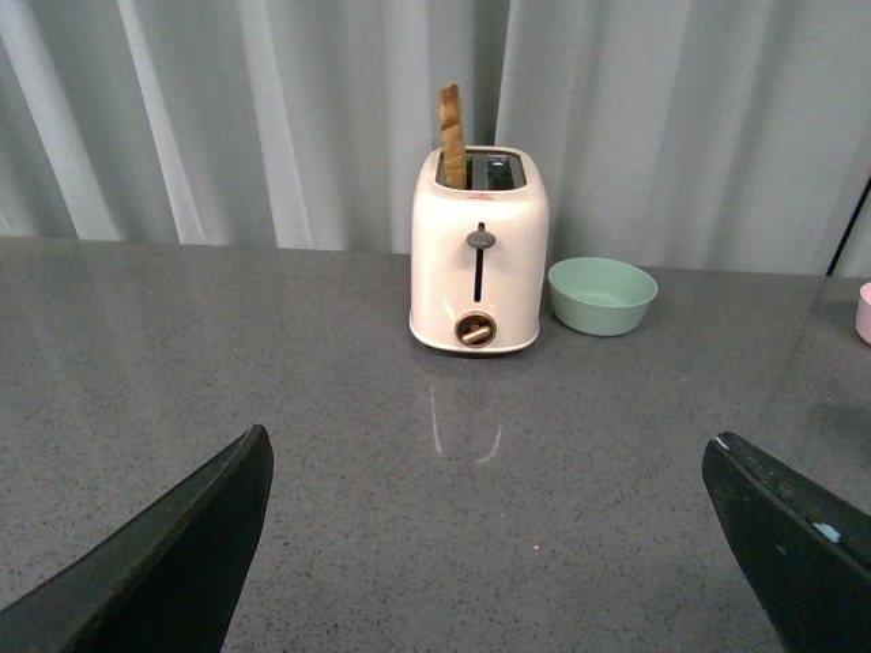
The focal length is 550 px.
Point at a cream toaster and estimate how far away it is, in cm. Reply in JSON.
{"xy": [479, 237], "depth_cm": 45.9}
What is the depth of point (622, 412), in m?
0.488
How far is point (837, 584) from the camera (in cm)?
7.1
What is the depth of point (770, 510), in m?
0.082
